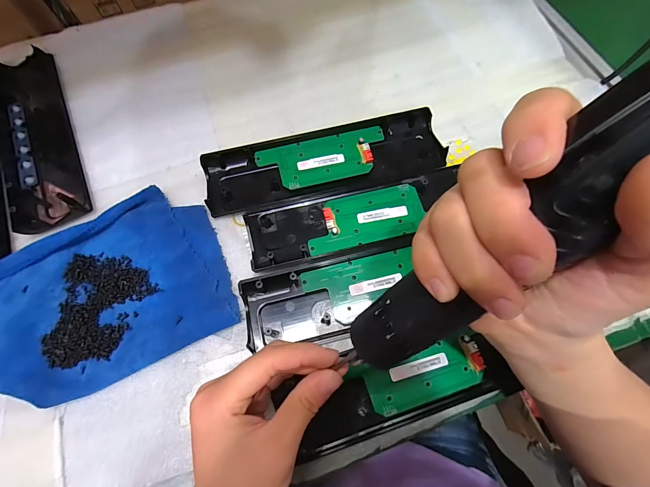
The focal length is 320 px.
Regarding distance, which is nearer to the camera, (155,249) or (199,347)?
(199,347)

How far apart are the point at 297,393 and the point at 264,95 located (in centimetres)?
33.6

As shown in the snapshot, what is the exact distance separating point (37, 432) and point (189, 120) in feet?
1.055

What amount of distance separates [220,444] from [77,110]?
0.406m

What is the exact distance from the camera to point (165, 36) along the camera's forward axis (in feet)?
1.362

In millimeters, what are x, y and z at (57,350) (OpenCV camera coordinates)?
(-230, 92, 274)

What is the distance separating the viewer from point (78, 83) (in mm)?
385

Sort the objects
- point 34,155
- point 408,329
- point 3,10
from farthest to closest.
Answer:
point 3,10 → point 34,155 → point 408,329

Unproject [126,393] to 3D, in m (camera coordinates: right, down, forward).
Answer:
(-0.168, 0.128, 0.271)

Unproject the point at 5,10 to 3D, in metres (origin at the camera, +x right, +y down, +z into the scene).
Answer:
(-0.841, -0.613, 0.838)

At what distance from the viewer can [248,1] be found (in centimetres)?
44.5

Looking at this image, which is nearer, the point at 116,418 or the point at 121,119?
the point at 116,418

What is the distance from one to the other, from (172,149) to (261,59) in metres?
0.165

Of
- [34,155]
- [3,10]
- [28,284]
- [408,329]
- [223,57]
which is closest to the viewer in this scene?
[408,329]

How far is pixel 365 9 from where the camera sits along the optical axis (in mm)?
422

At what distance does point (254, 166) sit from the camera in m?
0.340

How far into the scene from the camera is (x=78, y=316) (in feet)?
0.938

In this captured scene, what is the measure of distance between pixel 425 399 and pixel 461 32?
43.2cm

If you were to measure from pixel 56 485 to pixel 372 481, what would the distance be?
0.908 feet

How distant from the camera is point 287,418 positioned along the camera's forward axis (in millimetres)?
190

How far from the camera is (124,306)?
0.291 metres

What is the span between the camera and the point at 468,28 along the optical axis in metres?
0.406

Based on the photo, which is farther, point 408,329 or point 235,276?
point 235,276
